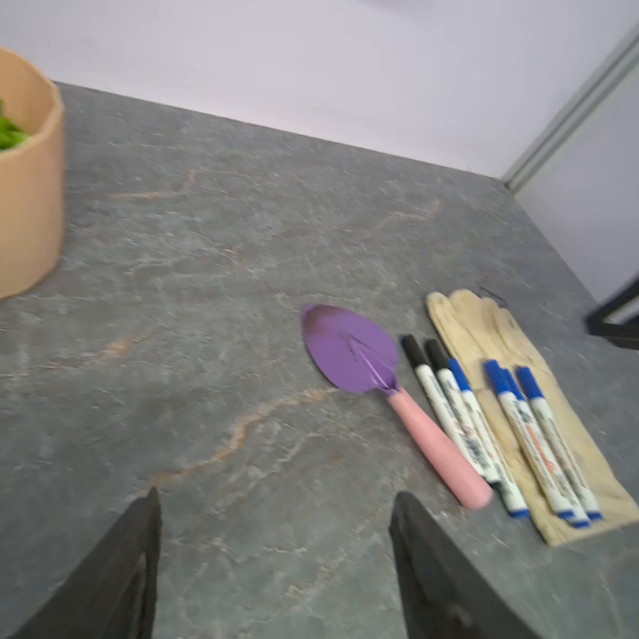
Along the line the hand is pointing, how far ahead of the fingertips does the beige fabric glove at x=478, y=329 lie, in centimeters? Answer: 29.3 cm
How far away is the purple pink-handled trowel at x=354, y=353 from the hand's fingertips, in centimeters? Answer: 23.7 cm
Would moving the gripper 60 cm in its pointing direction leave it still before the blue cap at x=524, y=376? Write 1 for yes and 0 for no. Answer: 0
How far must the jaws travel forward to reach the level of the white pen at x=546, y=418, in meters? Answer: 0.212 m
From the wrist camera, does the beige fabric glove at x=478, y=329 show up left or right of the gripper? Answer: Right
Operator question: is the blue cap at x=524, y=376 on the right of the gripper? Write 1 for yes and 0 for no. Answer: 1
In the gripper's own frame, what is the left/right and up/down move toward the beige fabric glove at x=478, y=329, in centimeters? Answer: Right 24.4 cm, then down 10.9 cm
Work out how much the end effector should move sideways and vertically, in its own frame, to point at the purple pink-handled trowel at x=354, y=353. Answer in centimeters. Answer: Right 8.0 cm, then down 8.3 cm
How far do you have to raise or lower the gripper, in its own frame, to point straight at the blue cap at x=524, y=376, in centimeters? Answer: Down 13.8 cm
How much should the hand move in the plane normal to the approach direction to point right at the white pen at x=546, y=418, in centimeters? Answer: Right 28.1 cm, then down 15.9 cm
